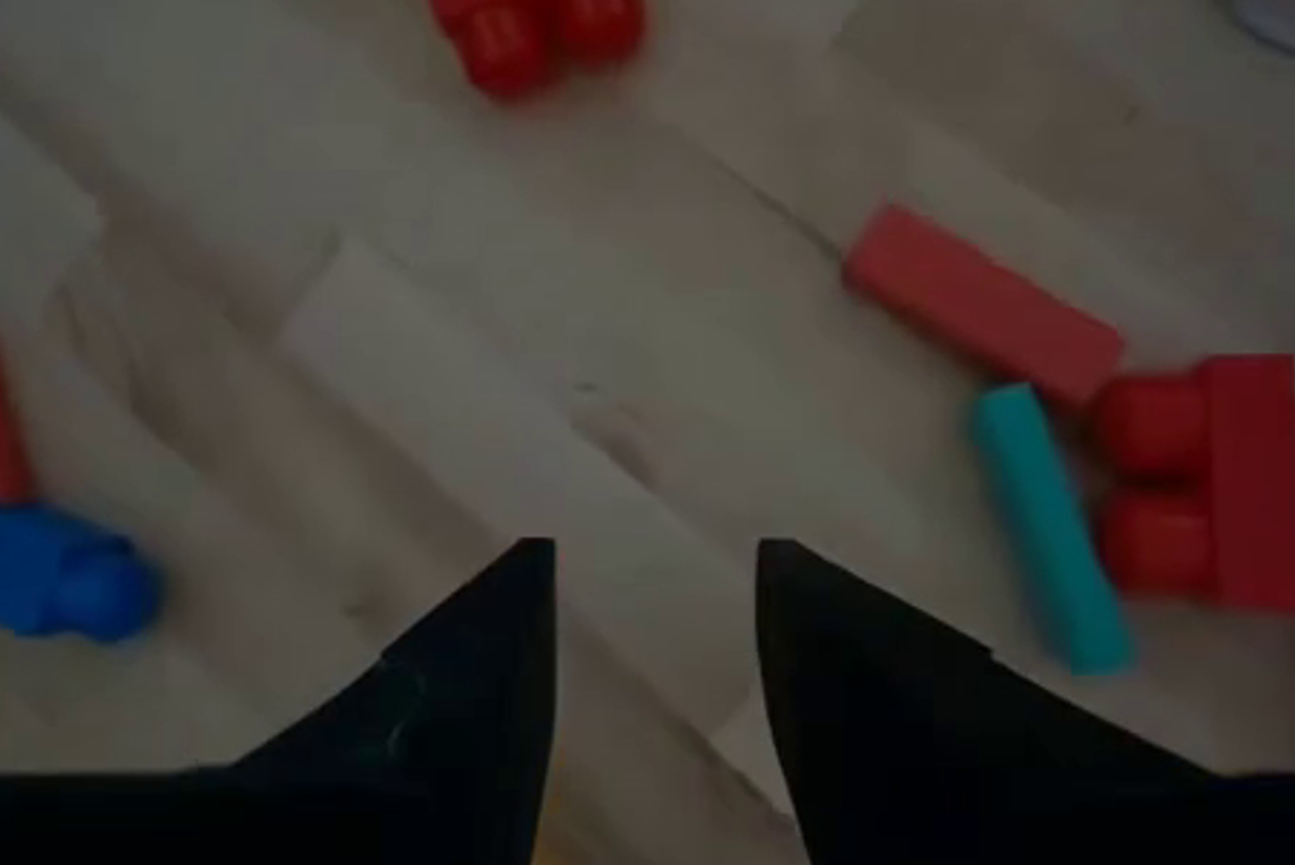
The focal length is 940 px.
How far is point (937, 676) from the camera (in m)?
0.071
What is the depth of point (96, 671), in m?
0.314
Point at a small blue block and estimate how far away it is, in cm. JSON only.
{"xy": [1072, 596], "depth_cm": 23.8}
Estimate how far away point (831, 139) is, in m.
0.284
